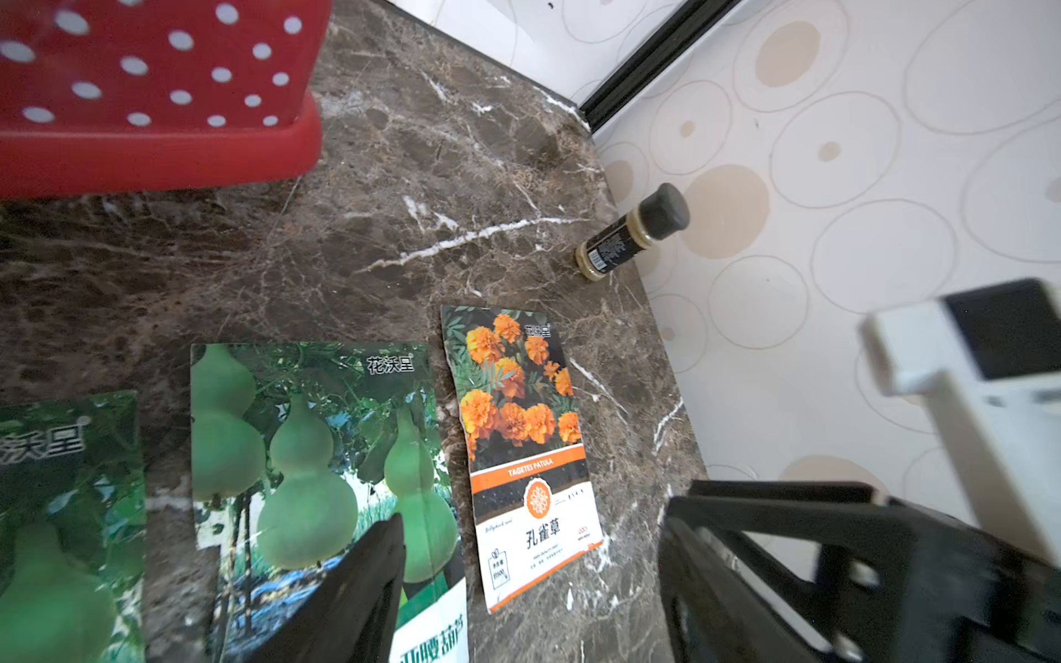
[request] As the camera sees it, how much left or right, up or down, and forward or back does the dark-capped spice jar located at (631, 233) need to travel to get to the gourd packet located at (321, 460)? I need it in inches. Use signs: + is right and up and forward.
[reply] -7.5, -5.5, -6.1
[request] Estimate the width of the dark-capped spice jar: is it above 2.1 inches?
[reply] No
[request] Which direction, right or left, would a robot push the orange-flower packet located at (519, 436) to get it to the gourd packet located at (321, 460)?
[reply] left
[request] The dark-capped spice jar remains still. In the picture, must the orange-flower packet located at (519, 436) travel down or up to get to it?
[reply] up
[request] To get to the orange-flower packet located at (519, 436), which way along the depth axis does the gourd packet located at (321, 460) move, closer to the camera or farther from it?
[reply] farther
